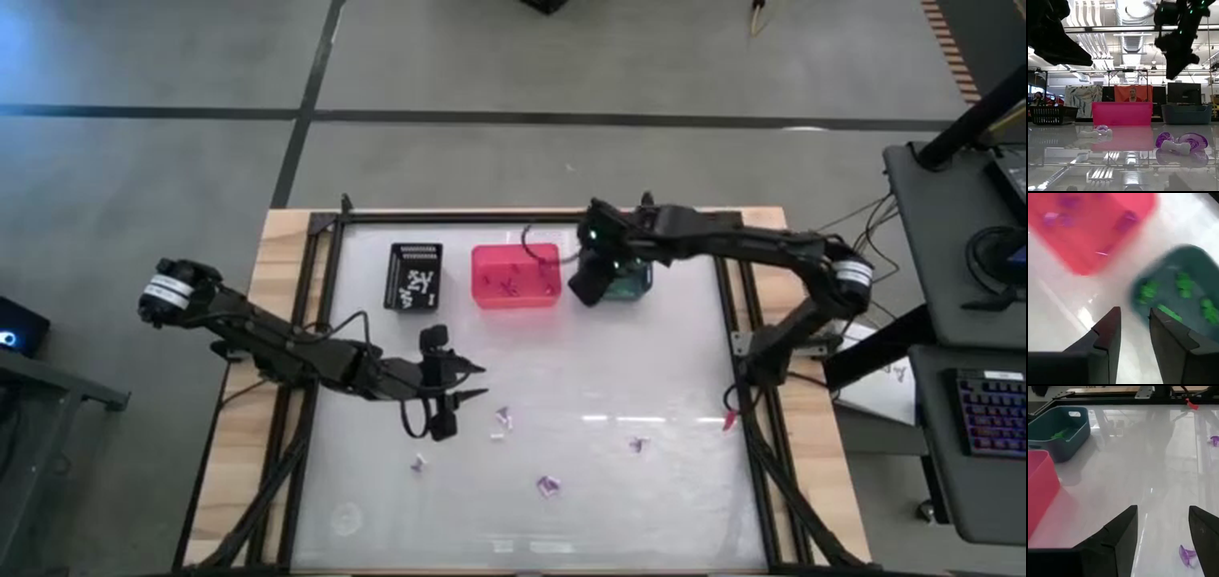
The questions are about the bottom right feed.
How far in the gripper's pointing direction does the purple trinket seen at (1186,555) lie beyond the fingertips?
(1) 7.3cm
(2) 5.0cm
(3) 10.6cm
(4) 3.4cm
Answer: 1
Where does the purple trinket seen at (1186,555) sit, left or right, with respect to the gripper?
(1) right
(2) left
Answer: 1
